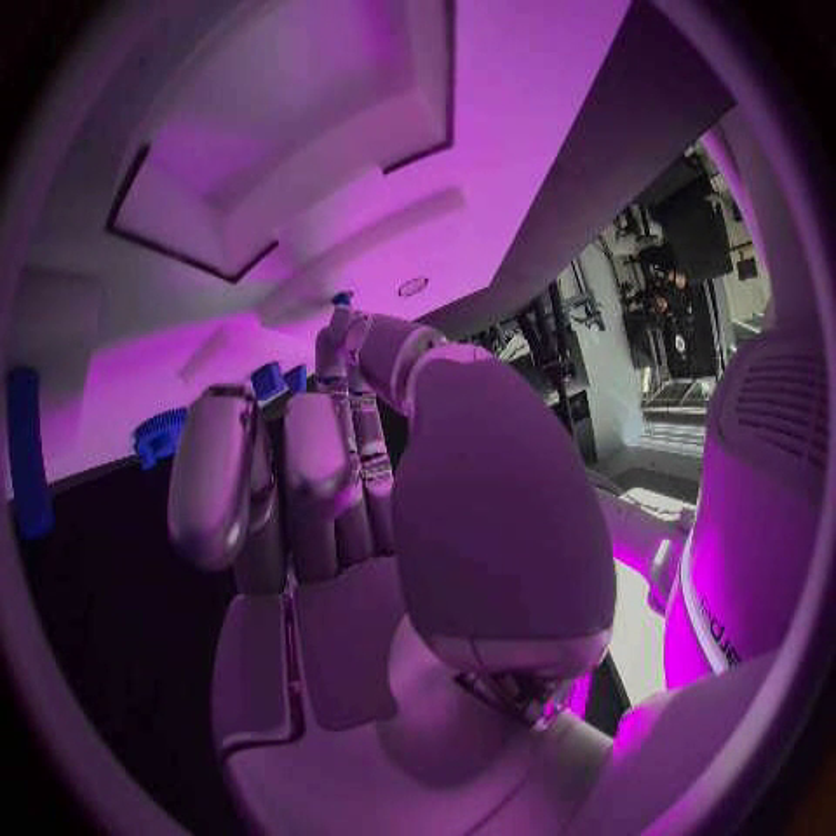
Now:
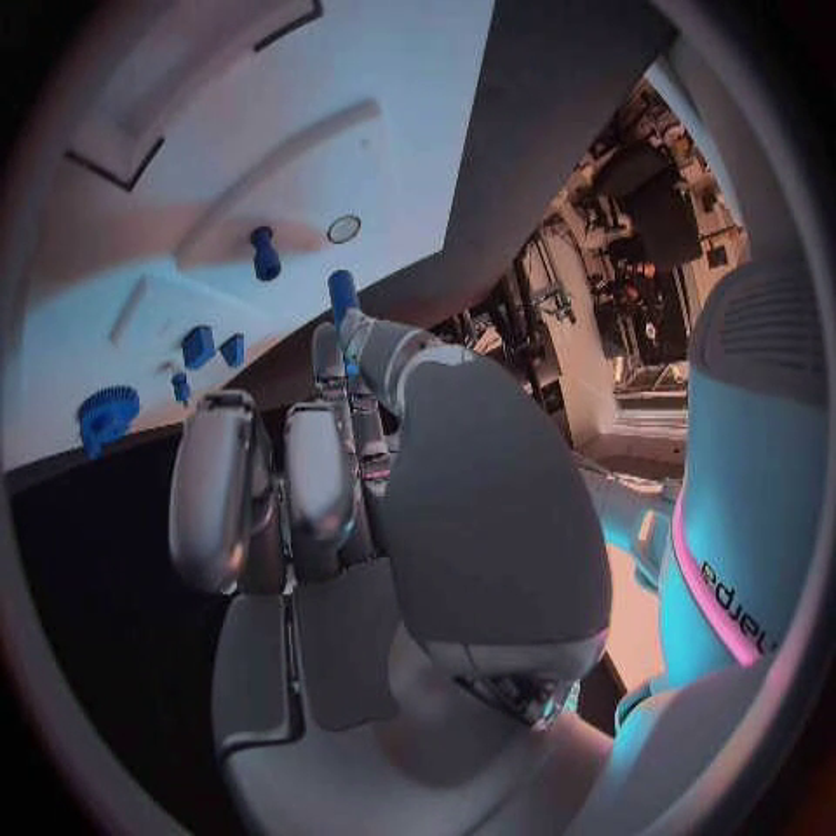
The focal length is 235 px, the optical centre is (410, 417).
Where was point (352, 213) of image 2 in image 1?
[423, 274]
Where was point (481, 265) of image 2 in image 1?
[520, 292]
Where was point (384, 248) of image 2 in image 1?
[441, 292]
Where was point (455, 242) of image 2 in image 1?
[501, 280]
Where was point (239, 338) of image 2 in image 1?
[302, 369]
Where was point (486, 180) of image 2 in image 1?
[539, 234]
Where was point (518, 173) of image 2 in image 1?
[567, 226]
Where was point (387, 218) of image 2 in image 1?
[450, 273]
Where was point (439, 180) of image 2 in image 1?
[500, 241]
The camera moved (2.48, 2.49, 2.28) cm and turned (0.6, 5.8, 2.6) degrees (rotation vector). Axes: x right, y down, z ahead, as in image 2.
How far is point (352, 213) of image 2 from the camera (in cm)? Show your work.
Match in image 1: (423, 274)
Lens distortion: too large to triangulate
Depth ≈ 11.7 cm
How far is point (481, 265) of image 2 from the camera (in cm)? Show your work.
Match in image 1: (520, 292)
Lens distortion: too large to triangulate
Depth ≈ 33.3 cm
